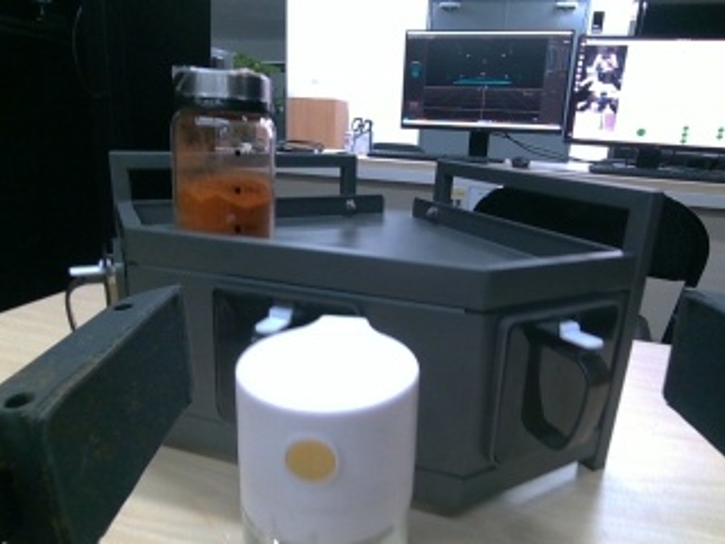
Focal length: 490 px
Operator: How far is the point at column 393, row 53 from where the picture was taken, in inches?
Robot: 147.4 in
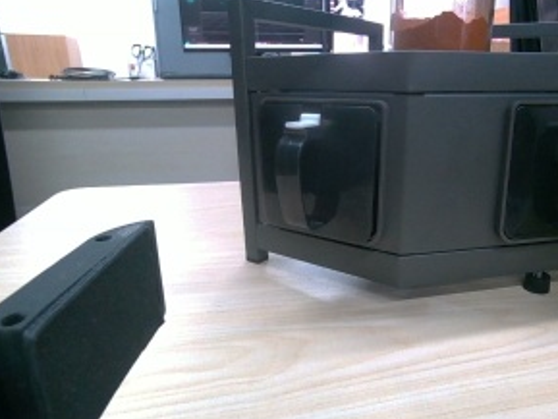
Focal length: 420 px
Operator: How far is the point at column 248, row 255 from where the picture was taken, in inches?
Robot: 12.0 in
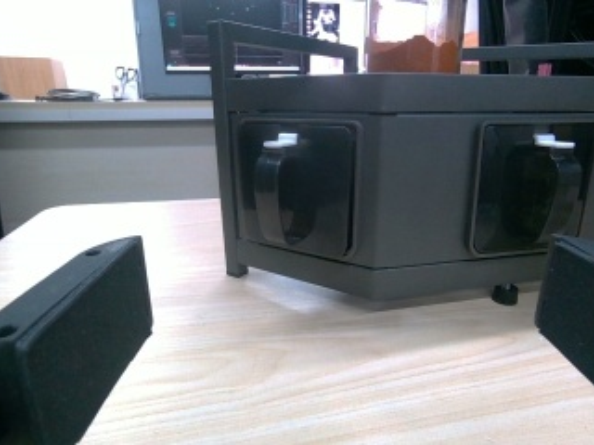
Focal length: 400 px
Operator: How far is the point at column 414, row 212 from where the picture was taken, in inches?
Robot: 9.0 in
